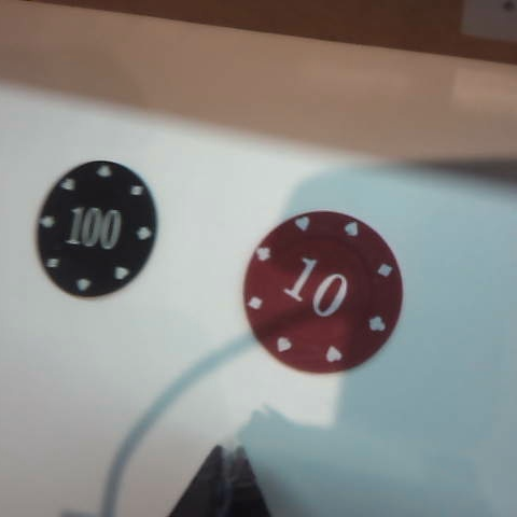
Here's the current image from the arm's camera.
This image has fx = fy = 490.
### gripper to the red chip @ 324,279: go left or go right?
Should be right.

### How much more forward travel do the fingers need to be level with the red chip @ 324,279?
Around 3.5 centimeters forward.

